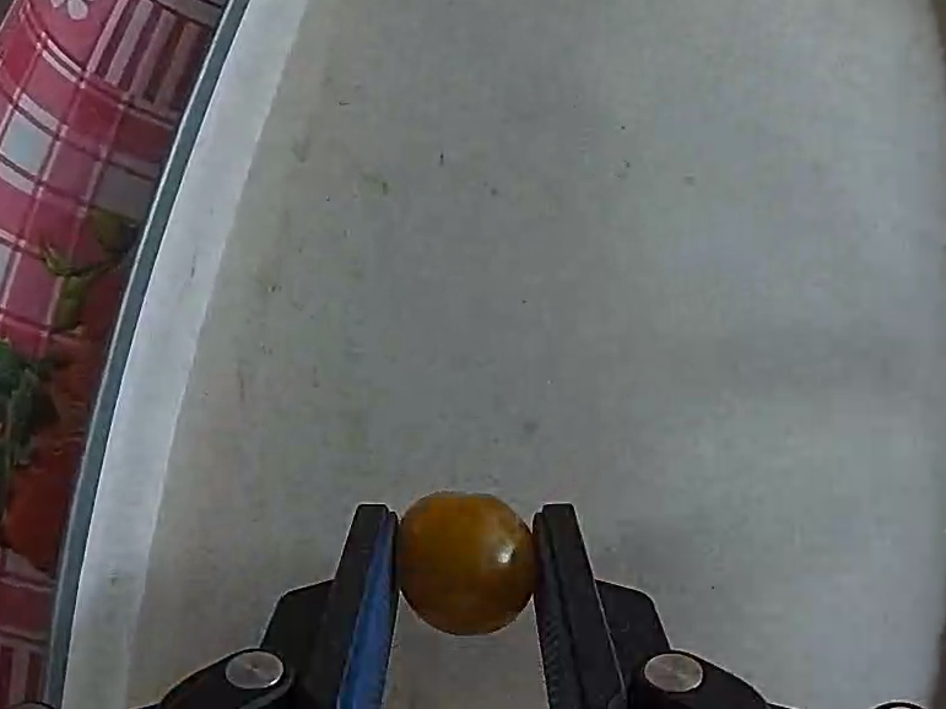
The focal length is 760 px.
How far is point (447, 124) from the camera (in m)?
0.16
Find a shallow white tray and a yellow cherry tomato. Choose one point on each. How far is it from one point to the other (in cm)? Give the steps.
Shallow white tray: at (582, 134), depth ~ 16.0 cm
Yellow cherry tomato: at (465, 566), depth ~ 10.8 cm
Offset across the image ~ 8.2 cm
Depth offset = 16.0 - 10.8 = 5.2 cm
Straight-line distance = sqrt(offset across the image**2 + depth offset**2) = sqrt(8.2**2 + 5.2**2) = 9.7 cm
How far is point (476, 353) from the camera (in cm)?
14.8
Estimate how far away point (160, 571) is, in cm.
13.7
